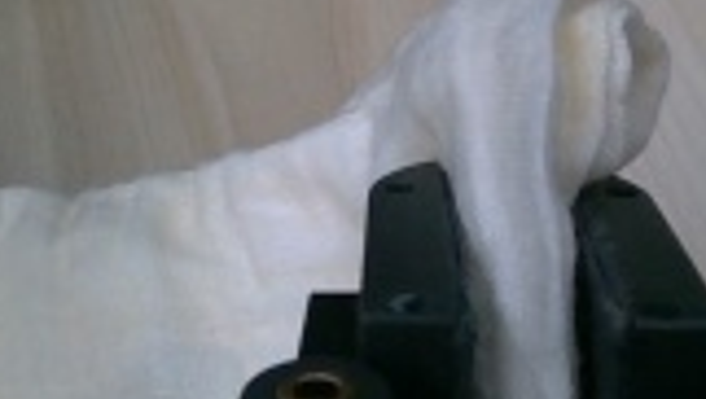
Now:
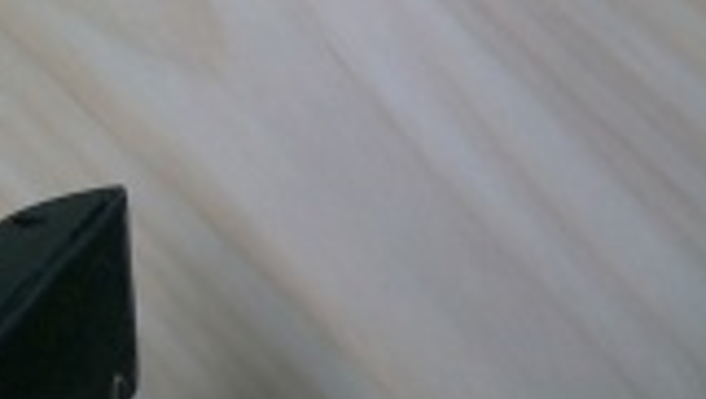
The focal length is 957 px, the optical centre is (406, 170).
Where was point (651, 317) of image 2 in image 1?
out of view
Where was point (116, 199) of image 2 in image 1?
on the gripper
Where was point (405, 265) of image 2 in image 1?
out of view
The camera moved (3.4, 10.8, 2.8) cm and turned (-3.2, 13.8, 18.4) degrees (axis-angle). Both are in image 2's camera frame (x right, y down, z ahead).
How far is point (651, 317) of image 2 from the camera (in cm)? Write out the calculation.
Match in image 1: out of view, so can't triangulate
Estimated depth ≈ 11.7 cm
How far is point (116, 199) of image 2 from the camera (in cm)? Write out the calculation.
Match in image 1: it moves with the camera, so can't triangulate
Estimated depth ≈ 8.9 cm
